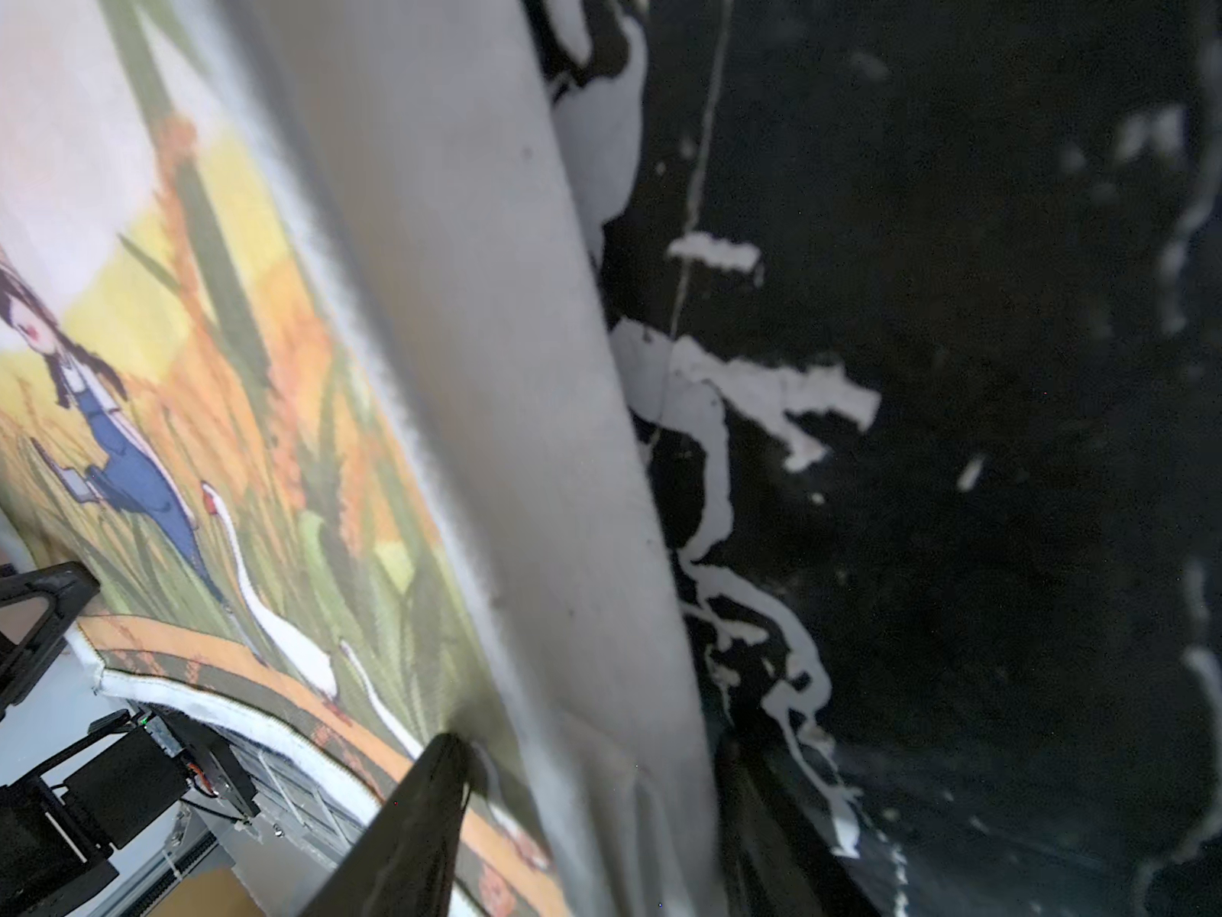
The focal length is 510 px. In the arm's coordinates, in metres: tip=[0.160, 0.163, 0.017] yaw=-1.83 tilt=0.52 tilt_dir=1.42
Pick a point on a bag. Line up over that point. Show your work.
Bag: pixel (198, 398)
Where the gripper would land: (595, 757)
Offset right in the picture ≈ -0.068 m
Offset up in the picture ≈ 0.057 m
Picture right, in the arm's axes = (cos(yaw), sin(yaw)) = (cos(-1.83), sin(-1.83)) = (-0.256, -0.967)
Picture up, in the arm's axes = (-sin(yaw), cos(yaw)) = (0.967, -0.256)
Move = offset right · picture right + offset up · picture up = -0.068 · (-0.256, -0.967) + 0.057 · (0.967, -0.256) = (0.073, 0.051) m
Goal = tip + move = (0.160, 0.163) + (0.073, 0.051) = (0.233, 0.214) m
Length of the move = √(0.073² + 0.051²) = 0.089 m
Lined up before the move (within 0.02 m)? 0.089 ≥ 0.02, so no
